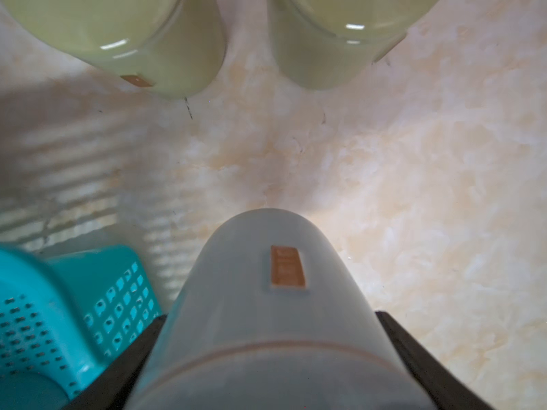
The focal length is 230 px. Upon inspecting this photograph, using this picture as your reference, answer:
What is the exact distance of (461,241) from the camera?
20.6 centimetres

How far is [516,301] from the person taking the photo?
0.217 meters

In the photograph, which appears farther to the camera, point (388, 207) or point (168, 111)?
point (388, 207)

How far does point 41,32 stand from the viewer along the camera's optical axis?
3.63 inches

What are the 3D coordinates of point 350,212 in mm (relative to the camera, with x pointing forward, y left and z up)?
(198, -65, -6)

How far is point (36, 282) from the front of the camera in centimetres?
8.9

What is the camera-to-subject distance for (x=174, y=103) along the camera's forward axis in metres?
0.176

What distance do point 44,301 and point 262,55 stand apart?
185 mm

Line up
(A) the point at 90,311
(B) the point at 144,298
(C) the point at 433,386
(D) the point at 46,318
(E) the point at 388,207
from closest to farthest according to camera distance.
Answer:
(C) the point at 433,386, (D) the point at 46,318, (A) the point at 90,311, (B) the point at 144,298, (E) the point at 388,207

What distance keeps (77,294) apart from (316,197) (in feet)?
0.540

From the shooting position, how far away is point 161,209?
18.8cm

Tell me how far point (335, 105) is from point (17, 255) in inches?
7.85

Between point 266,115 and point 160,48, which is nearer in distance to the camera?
point 160,48

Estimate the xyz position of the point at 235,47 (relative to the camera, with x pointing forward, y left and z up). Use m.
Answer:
(0.172, 0.029, 0.112)

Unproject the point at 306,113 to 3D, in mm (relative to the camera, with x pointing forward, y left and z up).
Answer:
(182, -26, 68)

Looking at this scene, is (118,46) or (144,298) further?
(144,298)

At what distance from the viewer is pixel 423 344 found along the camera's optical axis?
0.728 ft

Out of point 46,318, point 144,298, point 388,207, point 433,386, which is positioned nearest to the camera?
point 433,386

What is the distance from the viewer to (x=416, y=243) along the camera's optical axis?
0.671 feet

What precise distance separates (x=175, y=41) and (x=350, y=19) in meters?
0.080

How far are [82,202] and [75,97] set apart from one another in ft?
0.251

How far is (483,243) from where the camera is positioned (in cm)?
20.7

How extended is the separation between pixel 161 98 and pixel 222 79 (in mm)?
49
